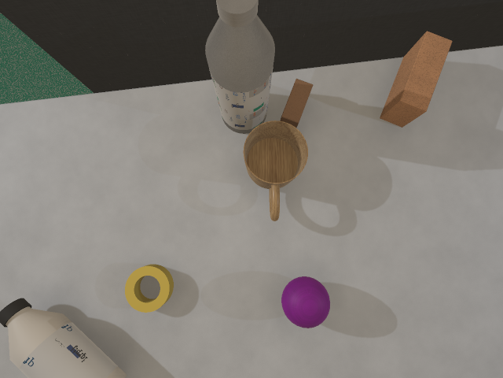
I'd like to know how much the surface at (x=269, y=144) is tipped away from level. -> approx. 0°
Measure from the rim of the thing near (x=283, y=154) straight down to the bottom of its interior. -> approx. 55 millimeters
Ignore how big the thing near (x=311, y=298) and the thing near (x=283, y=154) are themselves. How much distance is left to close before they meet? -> approx. 72 millimeters
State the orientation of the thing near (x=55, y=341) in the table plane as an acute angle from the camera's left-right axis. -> approx. 40°
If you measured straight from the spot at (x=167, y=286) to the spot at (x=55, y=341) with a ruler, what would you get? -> approx. 126 millimeters
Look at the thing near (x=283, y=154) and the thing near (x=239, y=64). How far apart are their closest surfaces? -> approx. 15 millimeters
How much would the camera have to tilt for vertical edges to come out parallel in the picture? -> approx. 82°
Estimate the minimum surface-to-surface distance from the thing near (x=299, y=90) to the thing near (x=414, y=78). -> approx. 104 millimeters
